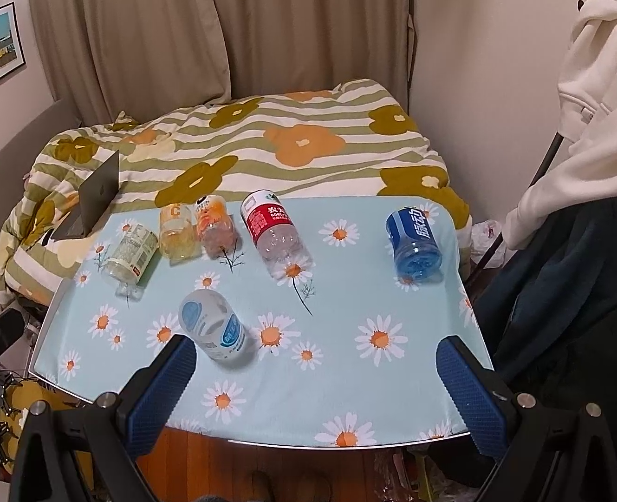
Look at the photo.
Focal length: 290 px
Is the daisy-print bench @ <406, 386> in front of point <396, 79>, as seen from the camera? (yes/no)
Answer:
yes
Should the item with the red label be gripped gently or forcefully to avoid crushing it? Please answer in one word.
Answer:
Gently
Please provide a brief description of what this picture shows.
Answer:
Several plastic bottles are lying on a table with a light blue, daisy-patterned covering, in front of a bed with striped, floral bedding and an open laptop, while dark gripper fingers are visible in the foreground.
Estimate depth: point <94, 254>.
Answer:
460 millimetres
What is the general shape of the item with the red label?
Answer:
It is roughly cylindrical and elongated.
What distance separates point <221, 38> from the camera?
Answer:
1058 millimetres
